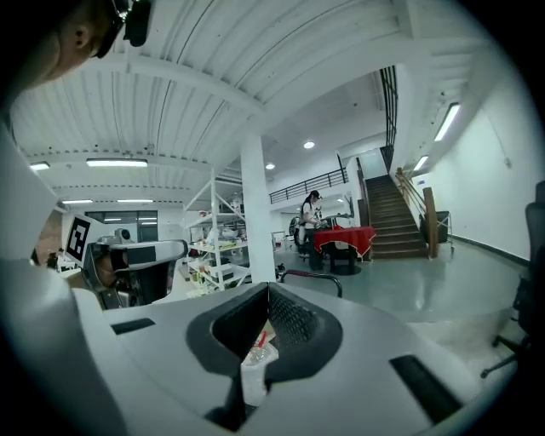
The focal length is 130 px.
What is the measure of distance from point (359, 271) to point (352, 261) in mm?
226

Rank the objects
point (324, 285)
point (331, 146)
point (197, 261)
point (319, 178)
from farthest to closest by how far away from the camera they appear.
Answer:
point (319, 178) > point (331, 146) > point (197, 261) > point (324, 285)

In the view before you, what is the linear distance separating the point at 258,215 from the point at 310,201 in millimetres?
1234

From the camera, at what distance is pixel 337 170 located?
6.292m

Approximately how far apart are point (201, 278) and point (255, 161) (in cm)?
249.0

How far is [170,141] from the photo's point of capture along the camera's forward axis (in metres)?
1.747

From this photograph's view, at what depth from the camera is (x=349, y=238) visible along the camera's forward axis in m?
1.652

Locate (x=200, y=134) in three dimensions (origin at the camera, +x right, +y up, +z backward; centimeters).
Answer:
(-118.2, 147.1, -182.1)

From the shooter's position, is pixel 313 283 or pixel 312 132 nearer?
pixel 313 283

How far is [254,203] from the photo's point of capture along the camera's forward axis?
5.419 ft

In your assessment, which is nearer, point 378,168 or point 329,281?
point 329,281

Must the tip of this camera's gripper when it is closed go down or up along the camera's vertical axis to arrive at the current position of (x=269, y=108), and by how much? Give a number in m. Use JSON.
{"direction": "up", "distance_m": 1.539}

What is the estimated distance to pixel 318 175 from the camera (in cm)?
713.8

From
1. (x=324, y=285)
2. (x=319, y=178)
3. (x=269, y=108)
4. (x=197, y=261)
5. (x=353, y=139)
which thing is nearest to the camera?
(x=269, y=108)

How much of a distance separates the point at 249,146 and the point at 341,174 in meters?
6.450

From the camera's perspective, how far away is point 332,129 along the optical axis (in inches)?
203.60

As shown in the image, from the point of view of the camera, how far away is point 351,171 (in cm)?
278.4

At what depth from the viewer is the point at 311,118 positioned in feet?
14.745

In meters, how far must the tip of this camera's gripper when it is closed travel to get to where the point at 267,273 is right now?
1.627

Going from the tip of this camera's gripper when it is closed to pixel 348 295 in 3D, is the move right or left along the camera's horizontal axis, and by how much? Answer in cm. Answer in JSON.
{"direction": "right", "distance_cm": 95.2}

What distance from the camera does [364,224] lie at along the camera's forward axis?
89.04 inches

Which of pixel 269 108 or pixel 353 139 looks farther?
pixel 353 139

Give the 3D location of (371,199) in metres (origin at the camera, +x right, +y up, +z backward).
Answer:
(3.660, 0.737, -3.855)

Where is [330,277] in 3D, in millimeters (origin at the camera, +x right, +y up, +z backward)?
(400, -370, -749)

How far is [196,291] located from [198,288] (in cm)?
45.9

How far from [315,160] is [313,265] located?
6956 millimetres

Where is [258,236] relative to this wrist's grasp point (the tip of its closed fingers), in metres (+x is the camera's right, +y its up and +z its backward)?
(-0.131, -0.152, -1.517)
